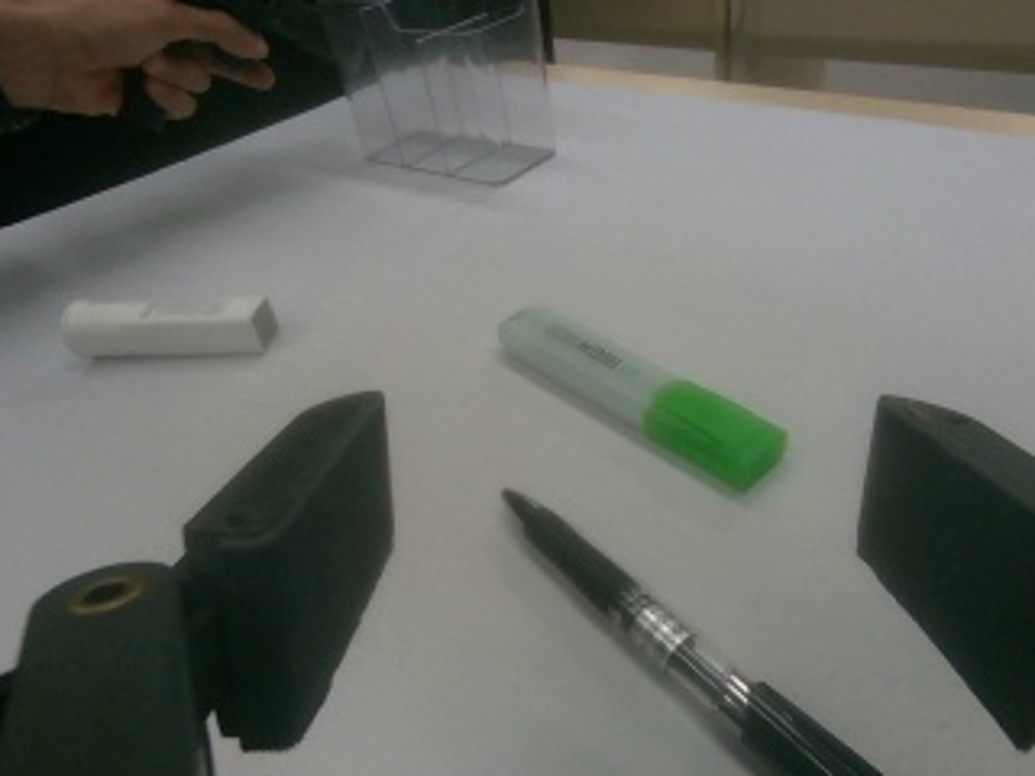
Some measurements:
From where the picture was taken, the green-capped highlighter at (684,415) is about 22.5 cm away.
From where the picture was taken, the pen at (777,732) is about 15.0 cm away.
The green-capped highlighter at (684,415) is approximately 2.2 cm in width.
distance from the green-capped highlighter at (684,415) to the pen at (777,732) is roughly 10.0 cm
